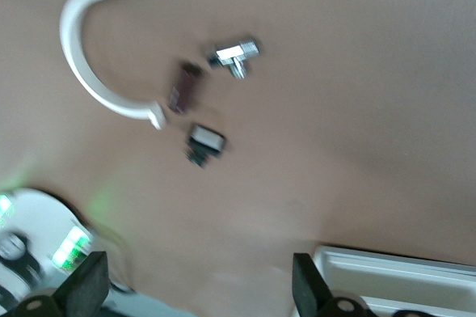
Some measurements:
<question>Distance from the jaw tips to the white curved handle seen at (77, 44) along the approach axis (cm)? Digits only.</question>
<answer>24.5</answer>
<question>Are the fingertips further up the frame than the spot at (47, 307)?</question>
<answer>yes</answer>
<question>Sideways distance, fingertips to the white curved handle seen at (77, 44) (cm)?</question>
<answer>16.9 left</answer>
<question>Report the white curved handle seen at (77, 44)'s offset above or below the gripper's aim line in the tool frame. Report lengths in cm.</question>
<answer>17.6 up</answer>
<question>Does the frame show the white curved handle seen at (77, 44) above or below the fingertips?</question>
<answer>above</answer>
